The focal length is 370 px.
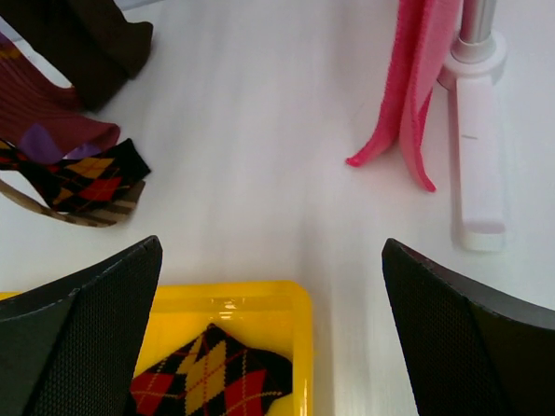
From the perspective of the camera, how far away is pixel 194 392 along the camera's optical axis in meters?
0.291

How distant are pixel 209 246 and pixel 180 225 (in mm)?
45

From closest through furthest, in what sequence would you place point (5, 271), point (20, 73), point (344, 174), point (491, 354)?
point (491, 354), point (344, 174), point (20, 73), point (5, 271)

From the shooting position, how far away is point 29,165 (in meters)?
0.359

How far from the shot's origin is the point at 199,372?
0.294 meters

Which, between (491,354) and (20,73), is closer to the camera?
(491,354)

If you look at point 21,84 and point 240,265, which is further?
point 21,84

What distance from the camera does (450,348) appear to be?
93 mm

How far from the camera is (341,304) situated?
0.305 metres

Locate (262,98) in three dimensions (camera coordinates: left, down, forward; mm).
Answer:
(17, -125, 414)

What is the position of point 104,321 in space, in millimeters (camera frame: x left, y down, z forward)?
(49, 32, 102)

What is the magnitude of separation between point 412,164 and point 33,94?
404 millimetres

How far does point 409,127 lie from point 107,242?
1.103 ft

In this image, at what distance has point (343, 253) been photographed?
0.320 m

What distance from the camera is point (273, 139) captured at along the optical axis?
0.388 metres

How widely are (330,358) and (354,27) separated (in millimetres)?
349

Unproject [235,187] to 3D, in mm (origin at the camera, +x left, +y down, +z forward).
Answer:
(44, -21, 380)

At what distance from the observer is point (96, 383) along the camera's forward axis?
9.8 centimetres

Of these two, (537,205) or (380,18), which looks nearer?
(537,205)

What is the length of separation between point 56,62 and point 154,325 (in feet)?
1.071

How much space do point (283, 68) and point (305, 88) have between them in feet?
0.143

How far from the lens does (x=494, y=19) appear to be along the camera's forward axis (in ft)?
1.176

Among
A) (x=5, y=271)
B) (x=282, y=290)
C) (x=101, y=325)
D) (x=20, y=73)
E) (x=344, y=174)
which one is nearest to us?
(x=101, y=325)
